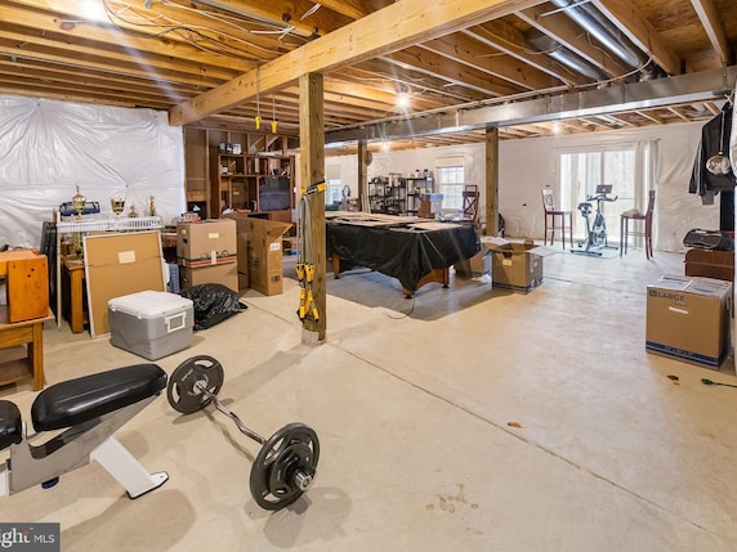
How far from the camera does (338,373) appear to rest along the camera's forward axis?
10.3 feet

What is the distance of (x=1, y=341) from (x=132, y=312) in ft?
2.60

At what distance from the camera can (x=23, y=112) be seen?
16.5 ft

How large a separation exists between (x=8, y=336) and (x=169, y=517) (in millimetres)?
1811

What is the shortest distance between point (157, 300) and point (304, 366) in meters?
1.30

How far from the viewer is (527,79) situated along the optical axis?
5.00 meters

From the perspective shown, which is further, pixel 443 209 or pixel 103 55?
pixel 443 209

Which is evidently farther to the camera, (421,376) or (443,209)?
(443,209)

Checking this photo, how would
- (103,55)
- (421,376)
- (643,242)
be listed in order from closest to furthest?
(421,376) < (103,55) < (643,242)

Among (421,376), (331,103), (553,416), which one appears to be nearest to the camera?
(553,416)

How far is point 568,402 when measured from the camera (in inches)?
105

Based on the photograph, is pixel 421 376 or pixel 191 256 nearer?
pixel 421 376

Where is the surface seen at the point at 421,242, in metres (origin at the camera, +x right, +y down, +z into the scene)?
(0.56, -0.35, 4.68)

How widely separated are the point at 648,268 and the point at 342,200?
835 cm

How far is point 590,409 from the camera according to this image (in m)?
2.57

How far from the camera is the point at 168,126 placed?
6127 millimetres

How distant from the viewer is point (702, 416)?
2.46 metres

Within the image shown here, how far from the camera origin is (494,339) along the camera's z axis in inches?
149

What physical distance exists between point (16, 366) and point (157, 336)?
2.77 feet

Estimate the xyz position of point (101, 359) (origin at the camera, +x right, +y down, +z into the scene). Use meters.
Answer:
(-1.99, 0.62, 3.45)

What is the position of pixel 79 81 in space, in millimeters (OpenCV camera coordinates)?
(-2949, -1987, 4729)

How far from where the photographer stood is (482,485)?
1.94 metres

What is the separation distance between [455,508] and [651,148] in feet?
29.6
